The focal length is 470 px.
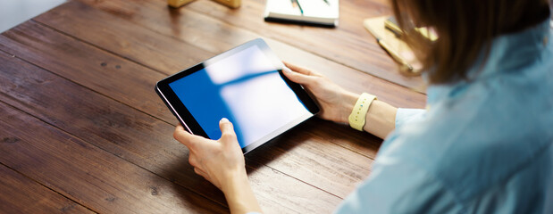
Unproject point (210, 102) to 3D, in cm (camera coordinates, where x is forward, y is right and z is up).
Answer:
(100, -14, 1)

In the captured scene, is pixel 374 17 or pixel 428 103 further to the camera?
pixel 374 17

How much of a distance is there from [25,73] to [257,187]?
651mm

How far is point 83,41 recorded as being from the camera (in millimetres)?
1252

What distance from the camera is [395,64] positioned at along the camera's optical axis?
133cm

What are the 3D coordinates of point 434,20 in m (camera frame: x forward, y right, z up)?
(0.57, 0.20, 0.11)

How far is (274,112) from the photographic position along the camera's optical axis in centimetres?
105

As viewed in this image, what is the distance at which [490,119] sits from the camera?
546mm

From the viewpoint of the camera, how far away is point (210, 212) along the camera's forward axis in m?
0.88

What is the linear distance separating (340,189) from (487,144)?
1.45 feet

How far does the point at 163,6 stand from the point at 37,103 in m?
0.54

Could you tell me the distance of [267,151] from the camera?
102cm

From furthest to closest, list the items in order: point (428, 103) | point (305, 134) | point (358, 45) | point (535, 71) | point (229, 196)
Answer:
point (358, 45) → point (305, 134) → point (229, 196) → point (428, 103) → point (535, 71)

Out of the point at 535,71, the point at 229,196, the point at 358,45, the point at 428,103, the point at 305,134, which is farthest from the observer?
the point at 358,45

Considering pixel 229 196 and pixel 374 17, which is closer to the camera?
pixel 229 196

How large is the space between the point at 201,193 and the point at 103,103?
13.8 inches

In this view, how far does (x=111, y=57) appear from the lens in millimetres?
1216

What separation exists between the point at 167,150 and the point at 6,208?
0.31 meters

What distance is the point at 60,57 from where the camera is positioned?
1.19 metres

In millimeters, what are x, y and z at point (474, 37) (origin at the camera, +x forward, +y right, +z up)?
(559, 238, 83)

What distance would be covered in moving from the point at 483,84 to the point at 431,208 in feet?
0.54

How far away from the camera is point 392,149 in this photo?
0.62 m

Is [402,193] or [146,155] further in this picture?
[146,155]
